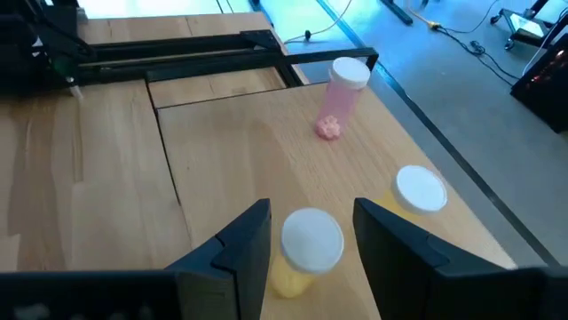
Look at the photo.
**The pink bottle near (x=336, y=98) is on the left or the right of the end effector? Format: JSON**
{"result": "right"}

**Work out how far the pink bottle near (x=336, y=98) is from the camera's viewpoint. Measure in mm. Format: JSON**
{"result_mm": 204}

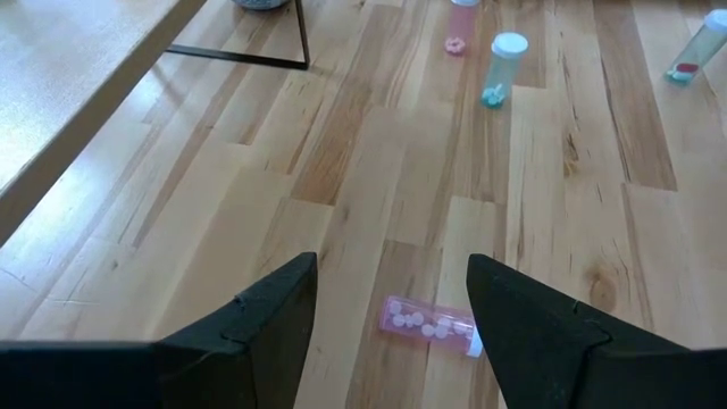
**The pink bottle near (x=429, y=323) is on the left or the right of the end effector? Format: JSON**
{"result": "right"}

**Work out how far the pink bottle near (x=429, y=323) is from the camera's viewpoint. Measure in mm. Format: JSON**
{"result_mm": 239}

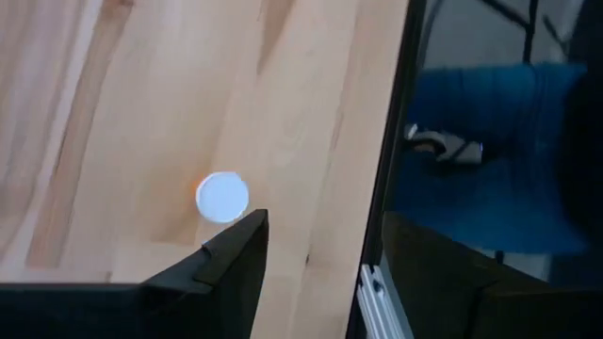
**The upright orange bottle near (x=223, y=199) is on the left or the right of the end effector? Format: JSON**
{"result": "left"}

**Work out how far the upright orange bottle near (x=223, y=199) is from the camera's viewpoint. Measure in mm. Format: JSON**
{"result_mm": 160}

